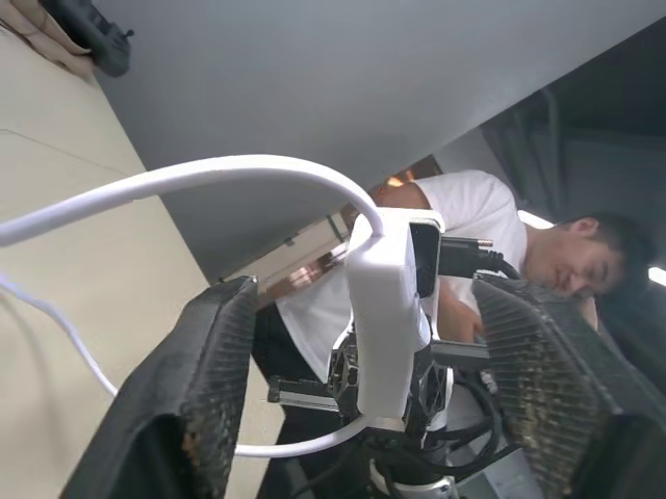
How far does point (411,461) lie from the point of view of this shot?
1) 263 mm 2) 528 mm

1

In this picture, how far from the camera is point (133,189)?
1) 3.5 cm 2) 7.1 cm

2

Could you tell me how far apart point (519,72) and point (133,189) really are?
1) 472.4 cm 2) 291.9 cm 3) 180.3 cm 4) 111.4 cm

4

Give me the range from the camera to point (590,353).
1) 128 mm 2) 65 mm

2

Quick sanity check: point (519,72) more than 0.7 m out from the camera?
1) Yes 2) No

1

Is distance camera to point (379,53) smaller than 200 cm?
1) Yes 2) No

1

